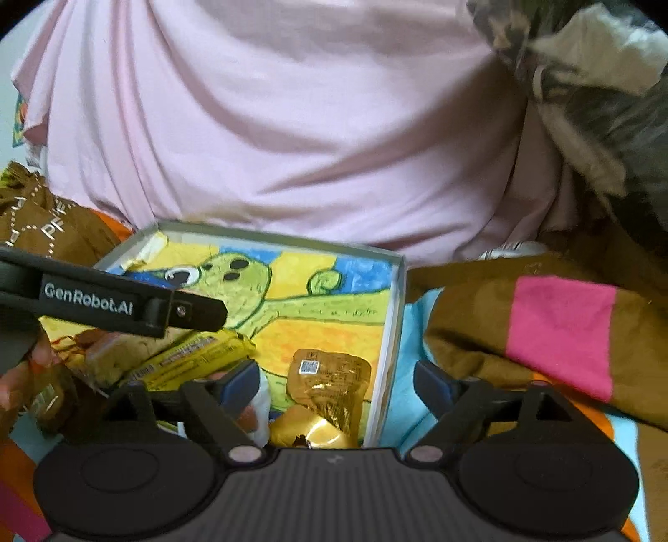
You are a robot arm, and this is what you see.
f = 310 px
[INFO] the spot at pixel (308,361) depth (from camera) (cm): 23
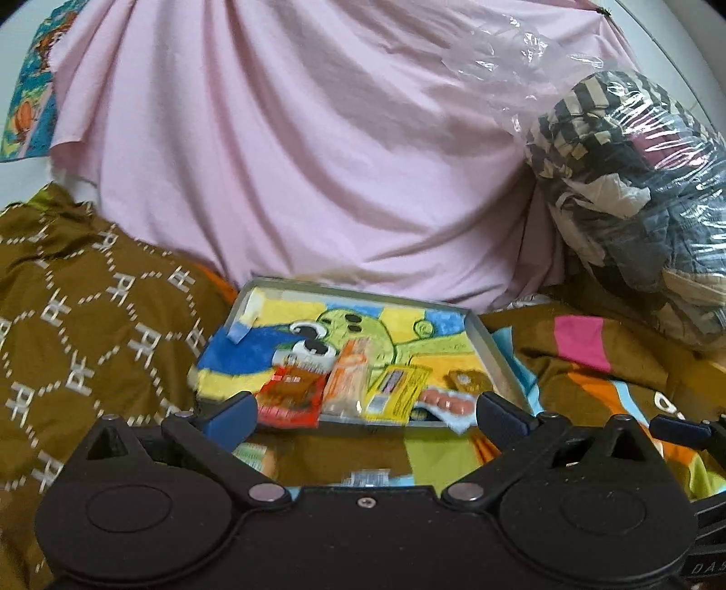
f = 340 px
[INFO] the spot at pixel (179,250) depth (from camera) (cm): 43
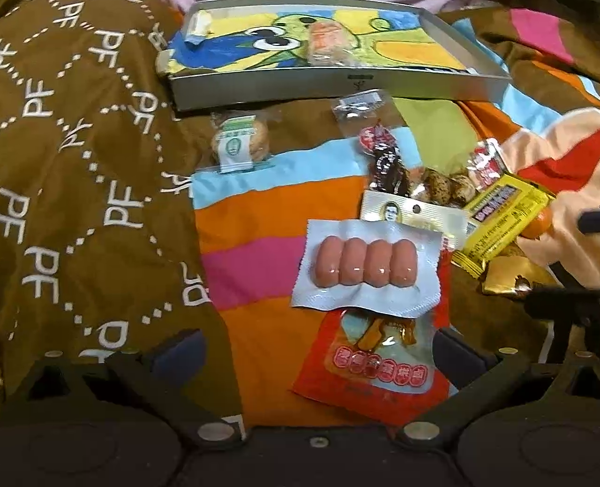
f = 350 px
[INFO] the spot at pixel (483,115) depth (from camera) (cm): 32
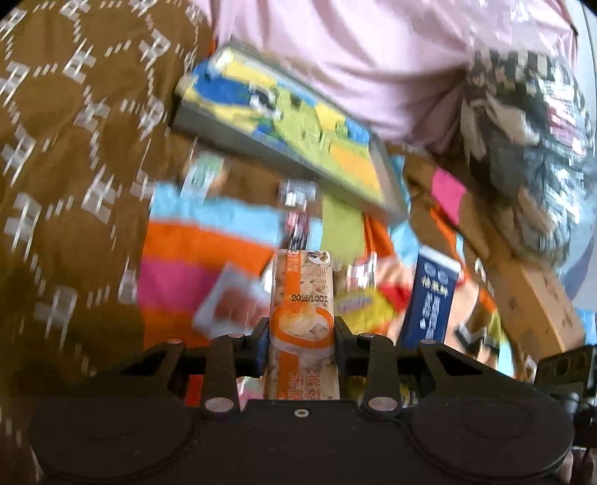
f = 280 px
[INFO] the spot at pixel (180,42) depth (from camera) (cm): 19
